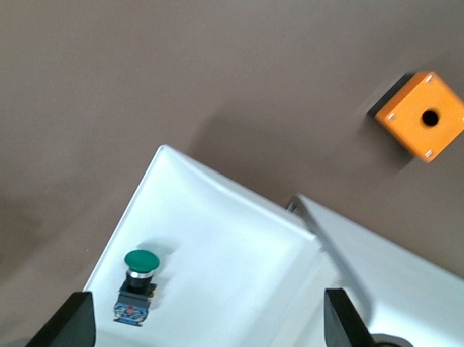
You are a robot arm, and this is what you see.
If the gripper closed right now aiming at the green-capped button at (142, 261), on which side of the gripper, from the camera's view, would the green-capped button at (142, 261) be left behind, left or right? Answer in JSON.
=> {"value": "left"}
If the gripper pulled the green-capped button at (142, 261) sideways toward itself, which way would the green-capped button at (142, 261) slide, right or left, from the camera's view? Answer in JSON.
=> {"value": "right"}
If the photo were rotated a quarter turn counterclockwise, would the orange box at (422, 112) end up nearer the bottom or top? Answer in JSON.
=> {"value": "top"}
